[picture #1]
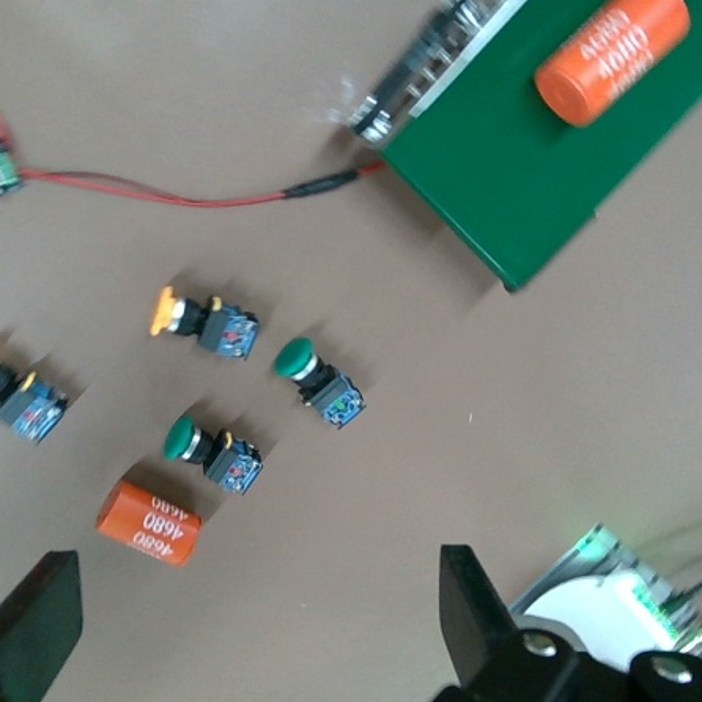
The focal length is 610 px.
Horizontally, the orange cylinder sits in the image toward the left.
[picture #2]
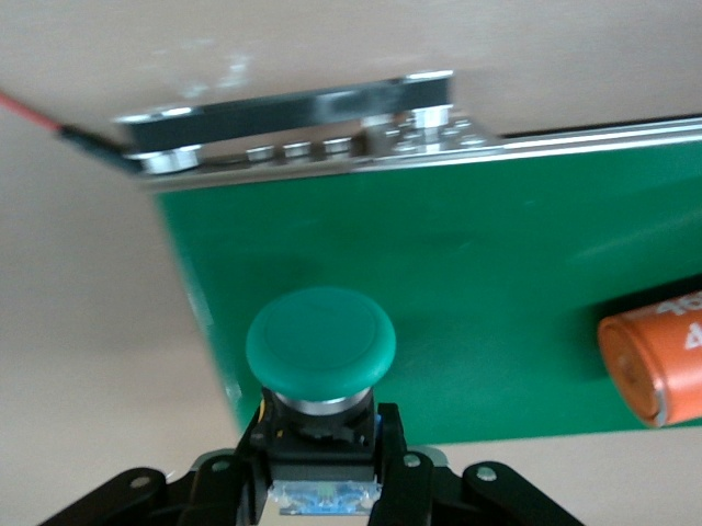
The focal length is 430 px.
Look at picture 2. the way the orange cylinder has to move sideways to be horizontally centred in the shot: left.
